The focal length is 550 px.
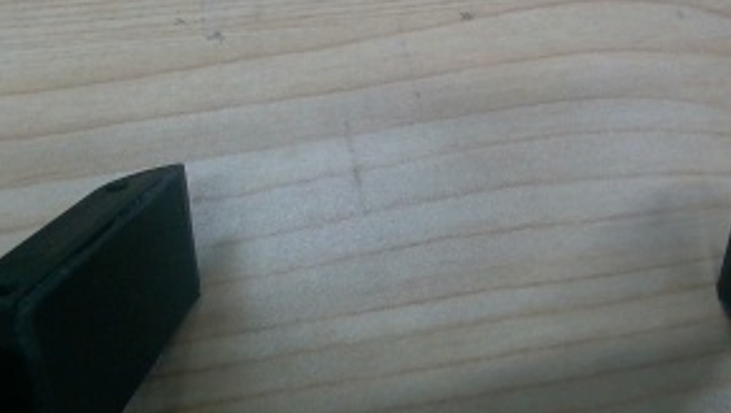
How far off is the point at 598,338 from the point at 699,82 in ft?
0.198

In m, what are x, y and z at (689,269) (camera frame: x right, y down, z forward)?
(0.059, 0.012, 0.096)

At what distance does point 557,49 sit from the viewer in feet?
0.379

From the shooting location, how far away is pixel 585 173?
104mm

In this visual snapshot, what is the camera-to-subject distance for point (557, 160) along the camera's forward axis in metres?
0.106

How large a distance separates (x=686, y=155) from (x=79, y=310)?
0.347 ft

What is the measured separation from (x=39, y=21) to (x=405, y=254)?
100 mm

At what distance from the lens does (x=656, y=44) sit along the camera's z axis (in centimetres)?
11.4

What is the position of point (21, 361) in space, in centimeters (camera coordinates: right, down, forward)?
(-3.4, 1.5, 5.8)

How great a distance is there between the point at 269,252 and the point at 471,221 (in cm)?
3.8

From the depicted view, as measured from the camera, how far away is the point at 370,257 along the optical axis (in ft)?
0.334

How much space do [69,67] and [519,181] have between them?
9.9 cm

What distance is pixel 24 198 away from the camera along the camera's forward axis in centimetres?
11.1

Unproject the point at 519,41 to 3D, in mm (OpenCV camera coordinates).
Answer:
(34, -36, 117)

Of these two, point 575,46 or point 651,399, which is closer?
point 651,399

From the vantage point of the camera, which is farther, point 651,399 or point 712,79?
point 712,79

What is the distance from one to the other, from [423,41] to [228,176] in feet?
0.165

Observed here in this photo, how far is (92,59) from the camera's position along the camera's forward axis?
12.3cm

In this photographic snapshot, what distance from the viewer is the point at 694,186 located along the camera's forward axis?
0.334 ft

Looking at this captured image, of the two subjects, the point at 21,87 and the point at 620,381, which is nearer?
the point at 620,381

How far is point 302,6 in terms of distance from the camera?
0.125 meters
